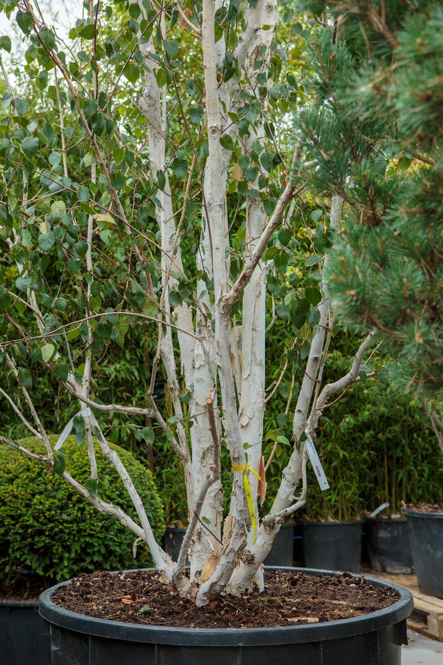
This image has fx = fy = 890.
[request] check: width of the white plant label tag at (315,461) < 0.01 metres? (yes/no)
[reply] No.
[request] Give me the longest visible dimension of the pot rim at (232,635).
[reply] About 0.92 metres.
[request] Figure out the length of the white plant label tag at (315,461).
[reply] About 0.17 metres.
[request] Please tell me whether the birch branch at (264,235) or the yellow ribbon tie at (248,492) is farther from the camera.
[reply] The yellow ribbon tie.
